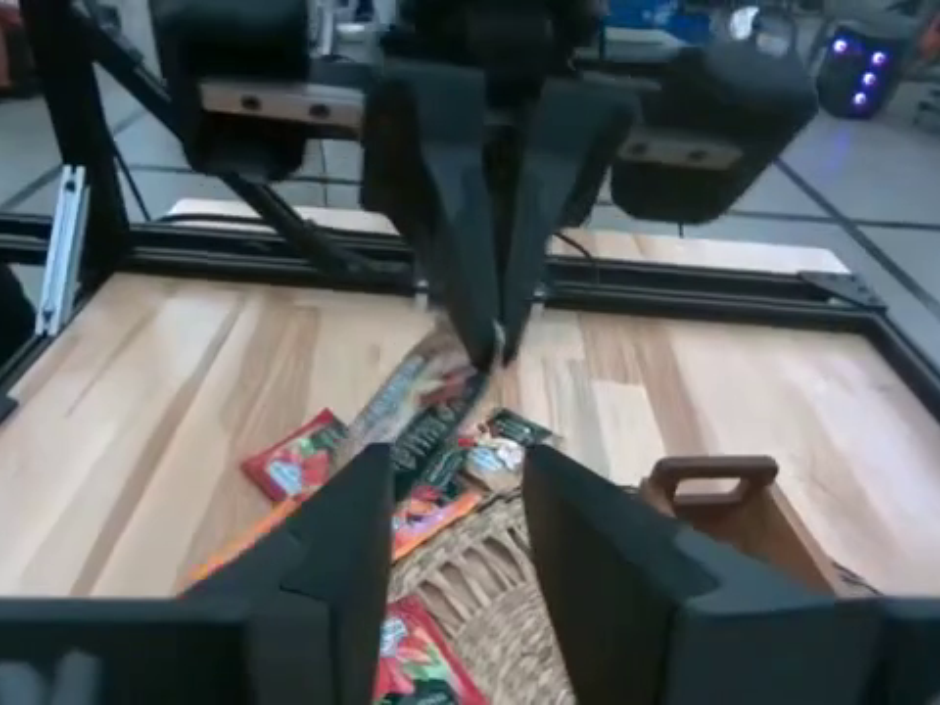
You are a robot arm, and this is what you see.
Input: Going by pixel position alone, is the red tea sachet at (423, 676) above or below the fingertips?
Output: below
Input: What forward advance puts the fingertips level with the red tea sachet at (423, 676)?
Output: 14.1 cm
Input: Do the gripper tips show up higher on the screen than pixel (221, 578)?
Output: yes
